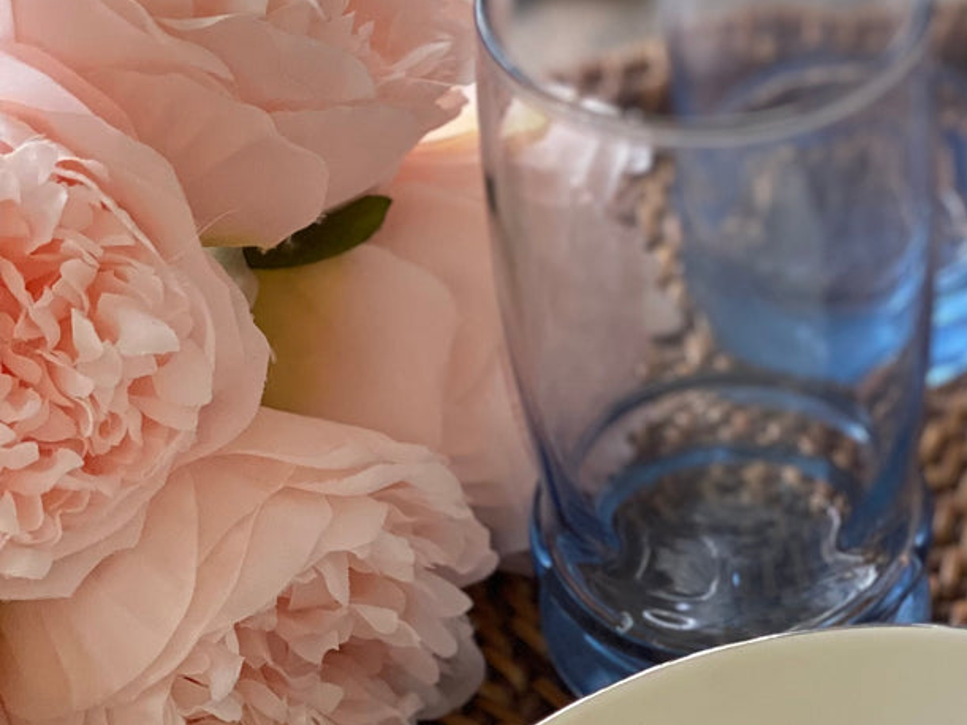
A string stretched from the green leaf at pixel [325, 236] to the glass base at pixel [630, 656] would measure 77 millimeters.
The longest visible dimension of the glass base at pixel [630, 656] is 58 millimeters.
